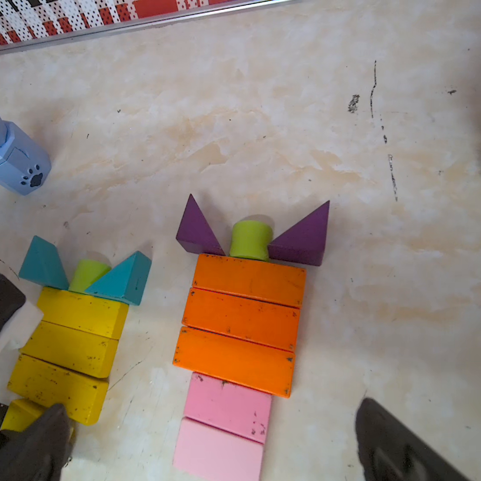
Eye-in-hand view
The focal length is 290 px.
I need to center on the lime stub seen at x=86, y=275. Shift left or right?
Pretty sure it's left.
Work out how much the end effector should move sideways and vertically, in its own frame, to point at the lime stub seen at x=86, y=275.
Move 11.4 cm to the left and 4.8 cm down.
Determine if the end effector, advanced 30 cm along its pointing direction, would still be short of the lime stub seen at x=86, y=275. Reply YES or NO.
NO
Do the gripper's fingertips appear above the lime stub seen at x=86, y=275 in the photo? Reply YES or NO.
NO.
